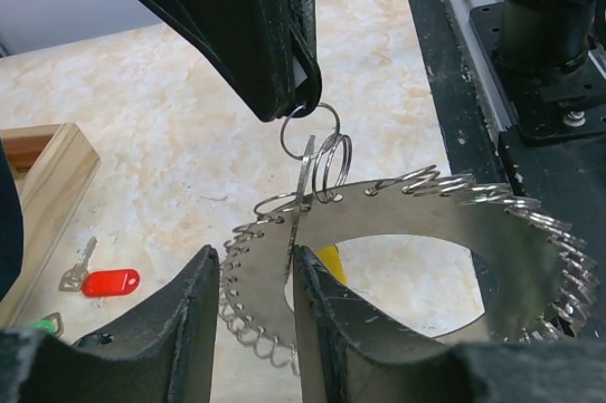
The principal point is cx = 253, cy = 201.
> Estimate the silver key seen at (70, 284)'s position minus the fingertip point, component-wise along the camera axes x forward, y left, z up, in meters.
0.200, 0.148, -0.047
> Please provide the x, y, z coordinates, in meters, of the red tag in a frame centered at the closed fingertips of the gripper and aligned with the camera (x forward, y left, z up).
0.189, 0.111, -0.043
